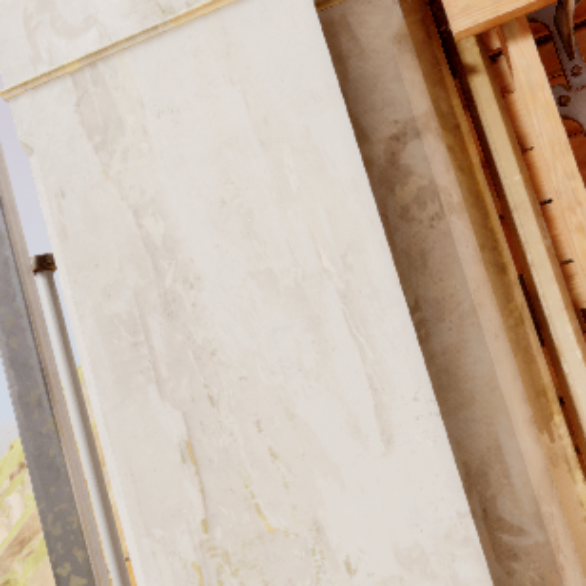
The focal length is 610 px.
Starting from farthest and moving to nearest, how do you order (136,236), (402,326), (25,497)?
1. (25,497)
2. (136,236)
3. (402,326)

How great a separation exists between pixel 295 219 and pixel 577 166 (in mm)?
907

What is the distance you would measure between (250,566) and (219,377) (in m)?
0.51

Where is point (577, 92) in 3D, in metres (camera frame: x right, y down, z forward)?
(0.89, -0.63, 1.76)

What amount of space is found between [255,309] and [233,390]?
0.23 metres

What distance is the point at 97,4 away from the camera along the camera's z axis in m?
1.82

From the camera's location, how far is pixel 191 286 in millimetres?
1760

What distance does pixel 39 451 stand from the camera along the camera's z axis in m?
2.13

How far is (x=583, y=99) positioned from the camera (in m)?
1.75

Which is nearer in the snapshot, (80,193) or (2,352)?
(80,193)

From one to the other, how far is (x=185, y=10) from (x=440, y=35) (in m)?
0.86

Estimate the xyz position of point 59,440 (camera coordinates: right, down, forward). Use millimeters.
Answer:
(-738, 465, 2135)

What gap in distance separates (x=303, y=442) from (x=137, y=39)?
123 cm

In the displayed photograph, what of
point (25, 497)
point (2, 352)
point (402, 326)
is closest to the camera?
point (402, 326)

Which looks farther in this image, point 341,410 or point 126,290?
point 126,290

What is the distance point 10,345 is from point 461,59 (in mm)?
1736

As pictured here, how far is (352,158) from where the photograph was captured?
1585mm

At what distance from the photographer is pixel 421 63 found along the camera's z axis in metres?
1.84

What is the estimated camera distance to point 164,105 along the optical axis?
5.78 ft

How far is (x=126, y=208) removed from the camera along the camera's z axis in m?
1.82

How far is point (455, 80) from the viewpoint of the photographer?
1.90 m

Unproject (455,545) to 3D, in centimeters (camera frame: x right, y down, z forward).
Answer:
(42, 63, 154)

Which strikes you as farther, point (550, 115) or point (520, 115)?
point (520, 115)
